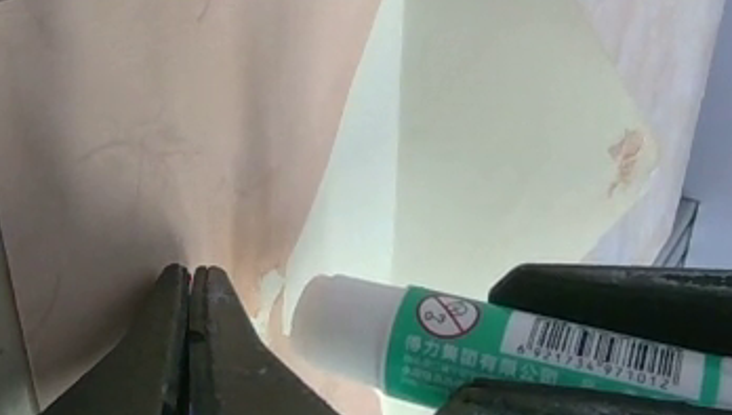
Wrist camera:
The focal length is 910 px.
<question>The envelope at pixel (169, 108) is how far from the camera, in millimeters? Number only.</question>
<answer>137</answer>
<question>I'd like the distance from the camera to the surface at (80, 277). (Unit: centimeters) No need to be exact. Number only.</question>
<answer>13</answer>
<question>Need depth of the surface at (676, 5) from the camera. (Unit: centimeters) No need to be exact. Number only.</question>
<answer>47</answer>
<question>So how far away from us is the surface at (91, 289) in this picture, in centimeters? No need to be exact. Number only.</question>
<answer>13</answer>
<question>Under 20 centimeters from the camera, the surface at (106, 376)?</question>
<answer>yes</answer>
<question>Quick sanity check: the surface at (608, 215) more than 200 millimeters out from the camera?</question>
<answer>yes</answer>
